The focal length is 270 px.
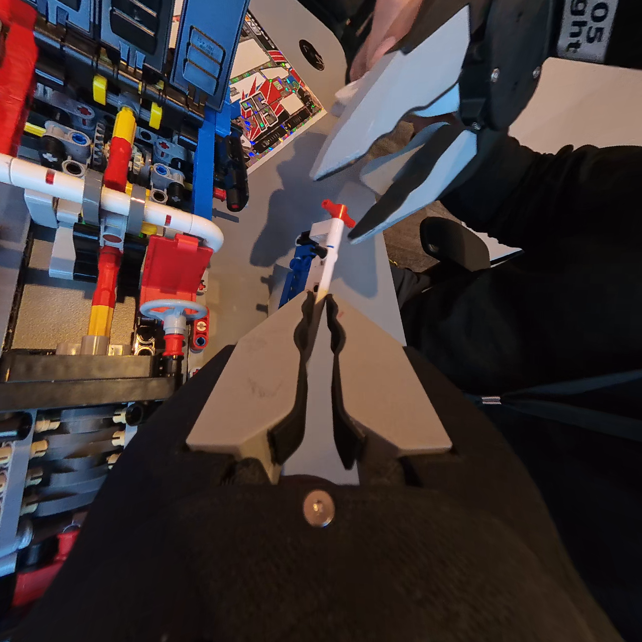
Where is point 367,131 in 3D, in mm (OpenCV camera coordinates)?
(22, -91, 129)

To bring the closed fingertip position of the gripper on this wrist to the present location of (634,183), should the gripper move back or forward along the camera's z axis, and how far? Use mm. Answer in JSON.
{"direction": "forward", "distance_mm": 109}

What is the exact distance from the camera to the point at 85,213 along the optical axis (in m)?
0.089

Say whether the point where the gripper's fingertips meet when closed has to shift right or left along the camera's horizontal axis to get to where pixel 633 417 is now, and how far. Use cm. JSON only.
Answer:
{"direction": "right", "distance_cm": 23.2}

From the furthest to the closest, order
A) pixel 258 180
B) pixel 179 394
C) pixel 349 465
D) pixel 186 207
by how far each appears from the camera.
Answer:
pixel 258 180
pixel 349 465
pixel 186 207
pixel 179 394

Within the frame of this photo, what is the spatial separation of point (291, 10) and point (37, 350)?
42.0 centimetres

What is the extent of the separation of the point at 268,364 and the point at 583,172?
0.419 m

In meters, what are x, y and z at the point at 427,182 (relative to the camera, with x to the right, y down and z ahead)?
(0.066, -0.085, 0.166)

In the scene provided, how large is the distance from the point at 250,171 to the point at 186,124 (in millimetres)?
82

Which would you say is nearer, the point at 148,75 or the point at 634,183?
the point at 148,75

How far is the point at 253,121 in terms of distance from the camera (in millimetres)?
228

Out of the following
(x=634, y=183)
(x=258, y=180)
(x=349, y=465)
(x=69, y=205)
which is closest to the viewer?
(x=69, y=205)

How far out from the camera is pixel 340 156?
132 millimetres

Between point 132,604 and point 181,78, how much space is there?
0.595ft

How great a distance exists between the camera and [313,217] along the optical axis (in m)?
0.246

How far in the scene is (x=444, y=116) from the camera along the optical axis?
18.2 centimetres

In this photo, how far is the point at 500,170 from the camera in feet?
1.106

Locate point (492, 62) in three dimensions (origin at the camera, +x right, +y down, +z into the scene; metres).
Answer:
(0.090, -0.136, 0.142)

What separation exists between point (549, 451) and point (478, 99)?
0.263m

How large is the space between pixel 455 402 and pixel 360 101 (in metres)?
0.138

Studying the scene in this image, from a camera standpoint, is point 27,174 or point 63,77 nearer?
point 27,174

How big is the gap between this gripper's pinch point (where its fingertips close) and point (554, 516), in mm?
256

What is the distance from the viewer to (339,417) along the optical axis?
0.236 ft

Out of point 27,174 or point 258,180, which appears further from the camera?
point 258,180

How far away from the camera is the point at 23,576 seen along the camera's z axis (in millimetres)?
84

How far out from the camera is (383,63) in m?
0.124

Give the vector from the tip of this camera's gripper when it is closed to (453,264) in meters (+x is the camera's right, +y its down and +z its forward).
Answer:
(0.228, -0.082, 0.312)
